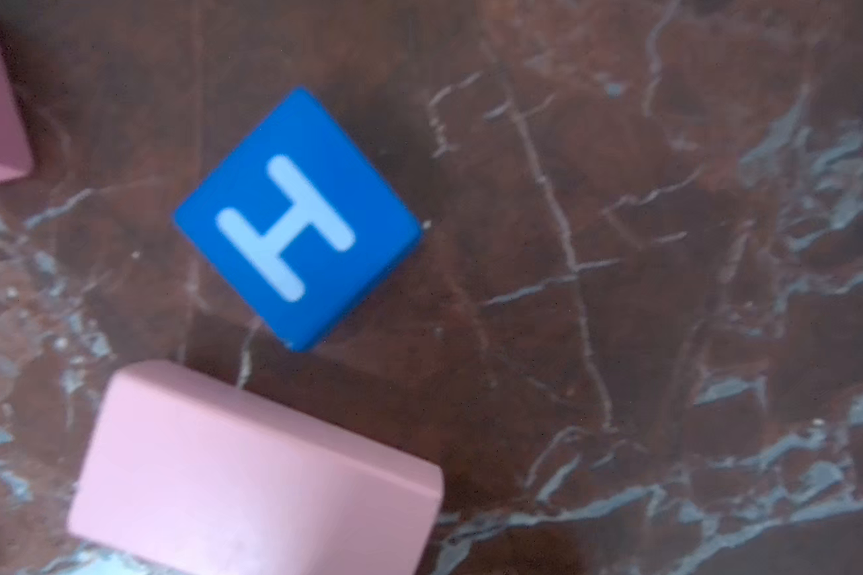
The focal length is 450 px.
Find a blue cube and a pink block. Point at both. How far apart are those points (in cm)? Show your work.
Blue cube: at (297, 219), depth: about 7.6 cm
Pink block: at (253, 497), depth: about 7.9 cm
Gap across the image: about 4.6 cm
Depth gap = 7.9 - 7.6 = 0.3 cm
Distance = sqrt(gap across the image^2 + depth gap^2) = sqrt(4.6^2 + 0.3^2) = 4.6 cm
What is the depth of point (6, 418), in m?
0.09
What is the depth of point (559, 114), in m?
0.09
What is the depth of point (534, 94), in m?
0.09
